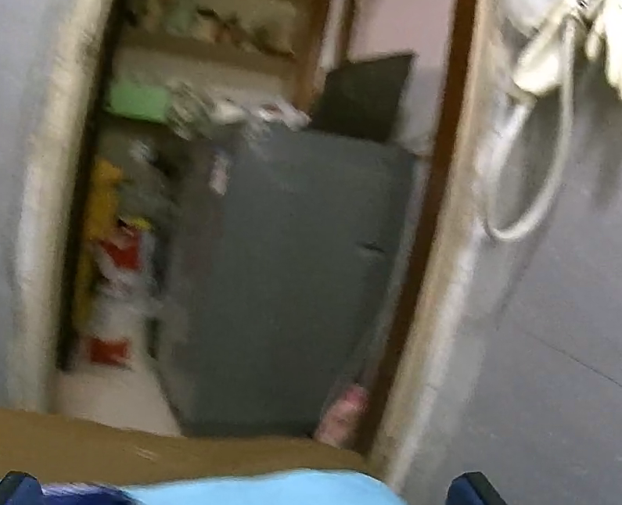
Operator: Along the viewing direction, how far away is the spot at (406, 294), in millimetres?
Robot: 970 millimetres
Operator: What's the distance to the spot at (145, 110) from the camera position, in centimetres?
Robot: 165.7 centimetres
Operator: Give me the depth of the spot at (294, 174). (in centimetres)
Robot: 111.9 centimetres
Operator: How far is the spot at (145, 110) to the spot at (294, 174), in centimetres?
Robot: 85.5 centimetres
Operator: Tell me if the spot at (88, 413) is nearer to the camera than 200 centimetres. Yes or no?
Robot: yes
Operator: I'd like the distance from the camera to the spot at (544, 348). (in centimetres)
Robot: 78.5 centimetres
